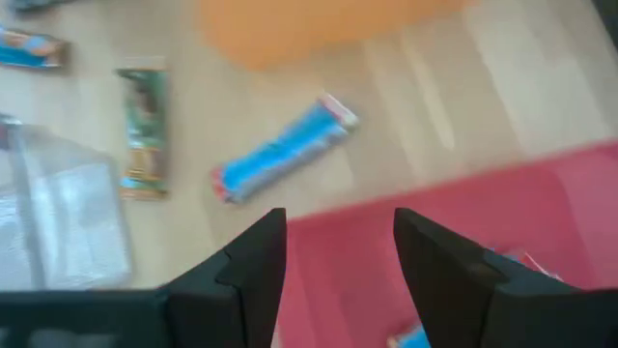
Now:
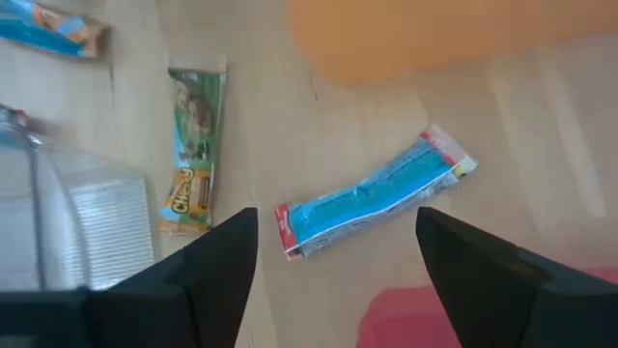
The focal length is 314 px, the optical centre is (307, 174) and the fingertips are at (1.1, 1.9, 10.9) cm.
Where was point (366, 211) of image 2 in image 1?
[280, 163]
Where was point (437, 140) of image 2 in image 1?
[329, 103]
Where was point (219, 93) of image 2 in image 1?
[162, 85]
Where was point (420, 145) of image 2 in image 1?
[316, 108]
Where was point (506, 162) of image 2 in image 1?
[382, 116]
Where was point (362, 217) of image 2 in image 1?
[277, 168]
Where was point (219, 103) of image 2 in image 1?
[163, 93]
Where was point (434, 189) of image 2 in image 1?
[328, 141]
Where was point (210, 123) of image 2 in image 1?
[157, 109]
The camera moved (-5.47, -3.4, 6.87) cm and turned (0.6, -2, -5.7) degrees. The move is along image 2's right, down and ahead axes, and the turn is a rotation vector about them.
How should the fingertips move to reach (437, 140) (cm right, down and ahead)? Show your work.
Match in image 1: (329, 103)
Lens distortion: small
Corrected for the turn = (329, 103) rotated by (-0.6, 2, 5.7) degrees = (347, 109)
Parallax in x = 347 − 437 = -90 px
Pixels from centre = 347 − 307 = 40 px
Depth = (focal length × move right − pixels from centre × move ahead) ÷ parallax = (314 × (-5.47) − 40 × 6.87) ÷ (-90) = (-1717.58 − 274.8) ÷ (-90) = -1992.38 ÷ (-90) = 22.1 cm
Right of the camera = (x − centre x) × depth ÷ focal length = (437 − 307) × 22.1 ÷ 314 = 9.1 cm
Down from the camera = (y − centre y) × depth ÷ focal length = (140 − 174) × 22.1 ÷ 314 = -2.4 cm
From the fingertips = (right, down, depth) − fingertips = (9.1, -2.4, 22.1) − (1.1, 1.9, 10.9) = (8.0, -4.3, 11.2) cm
Between the fingers? no
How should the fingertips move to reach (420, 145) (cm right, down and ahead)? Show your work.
Match in image 1: (316, 108)
Lens distortion: small
Corrected for the turn = (316, 108) rotated by (-0.6, 2, 5.7) degrees = (333, 113)
Parallax in x = 333 − 420 = -87 px
Pixels from centre = 333 − 307 = 26 px
Depth = (focal length × move right − pixels from centre × move ahead) ÷ parallax = (314 × (-5.47) − 26 × 6.87) ÷ (-87) = (-1717.58 − 178.62) ÷ (-87) = -1896.2 ÷ (-87) = 21.8 cm
Right of the camera = (x − centre x) × depth ÷ focal length = (420 − 307) × 21.8 ÷ 314 = 7.8 cm
Down from the camera = (y − centre y) × depth ÷ focal length = (145 − 174) × 21.8 ÷ 314 = -2.0 cm
From the fingertips = (right, down, depth) − fingertips = (7.8, -2.0, 21.8) − (1.1, 1.9, 10.9) = (6.7, -3.9, 10.9) cm
Between the fingers? no
